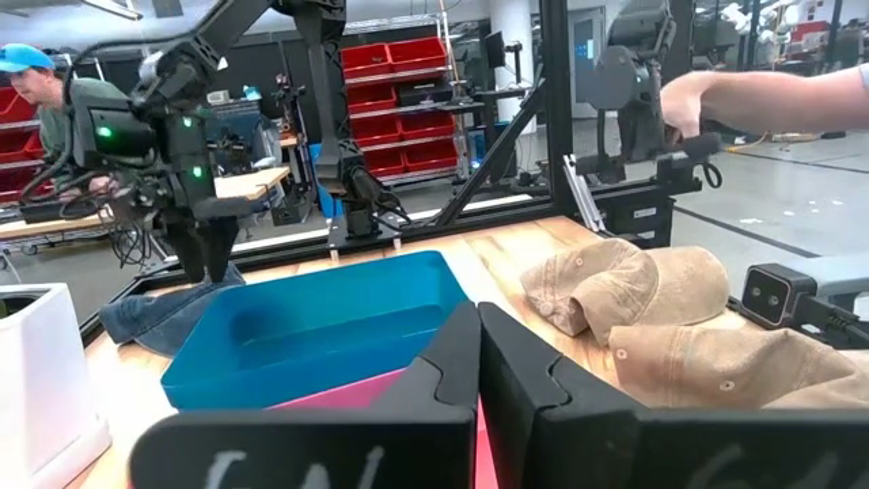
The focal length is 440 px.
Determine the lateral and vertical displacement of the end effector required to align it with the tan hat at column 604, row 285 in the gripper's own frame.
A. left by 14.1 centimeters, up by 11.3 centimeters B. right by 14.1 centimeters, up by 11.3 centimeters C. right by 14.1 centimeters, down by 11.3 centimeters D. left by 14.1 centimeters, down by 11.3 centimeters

C

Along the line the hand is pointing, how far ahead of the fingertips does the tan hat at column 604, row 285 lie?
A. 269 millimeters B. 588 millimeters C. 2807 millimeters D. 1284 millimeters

A

